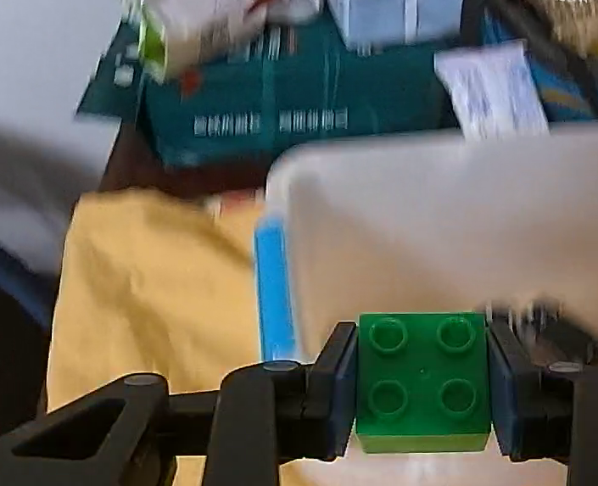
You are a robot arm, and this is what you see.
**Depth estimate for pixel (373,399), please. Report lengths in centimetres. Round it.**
14cm

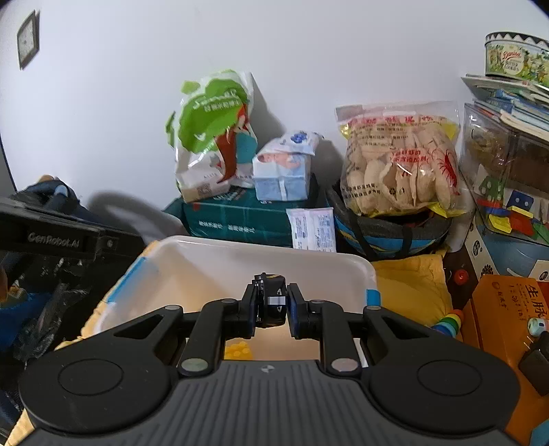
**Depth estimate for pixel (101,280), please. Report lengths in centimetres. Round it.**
68cm

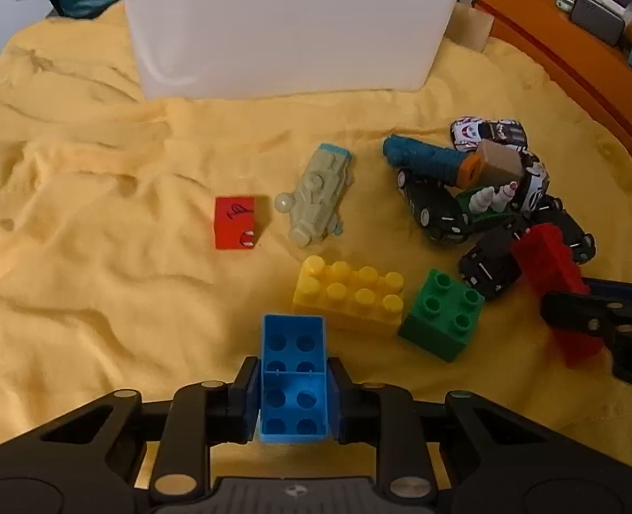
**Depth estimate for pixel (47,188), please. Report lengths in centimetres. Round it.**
20cm

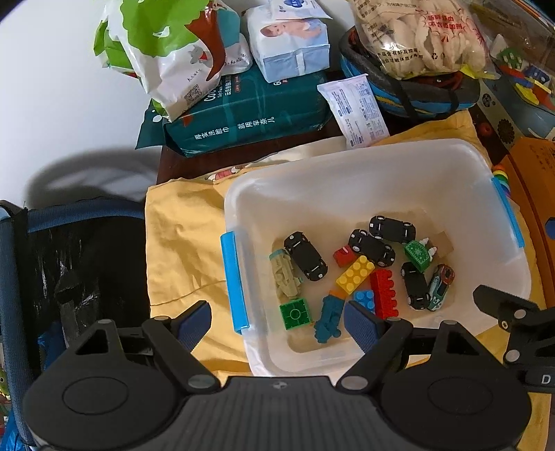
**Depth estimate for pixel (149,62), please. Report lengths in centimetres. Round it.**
25cm

